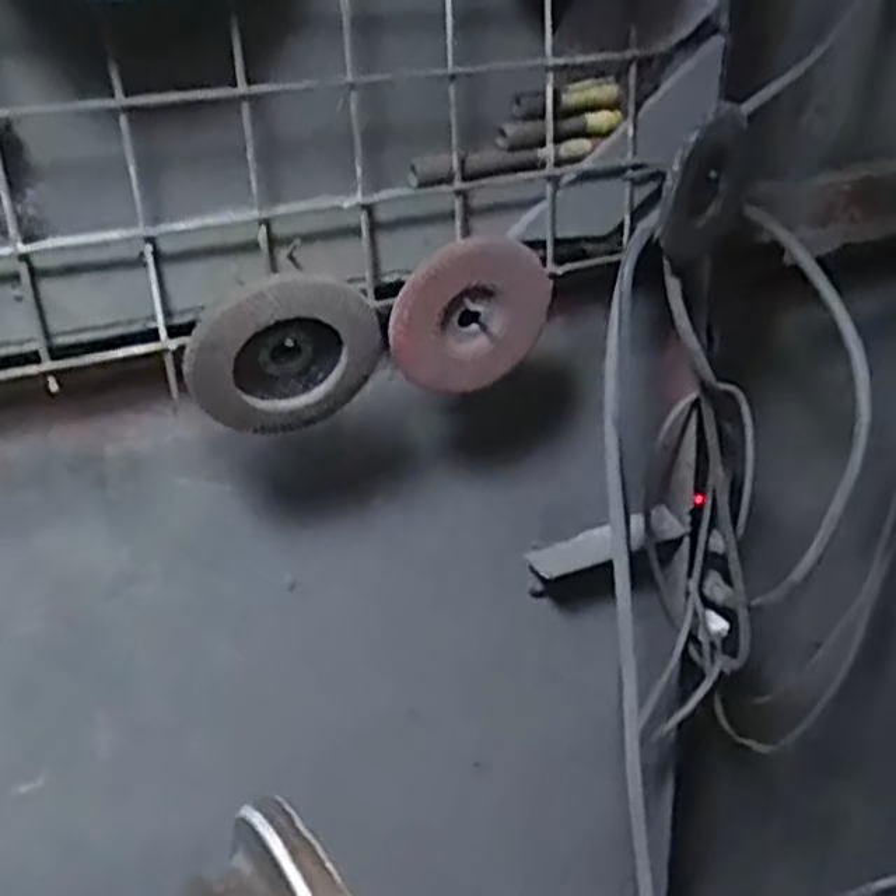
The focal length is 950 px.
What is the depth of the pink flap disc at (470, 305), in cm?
52.8
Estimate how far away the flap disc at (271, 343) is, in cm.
47.8
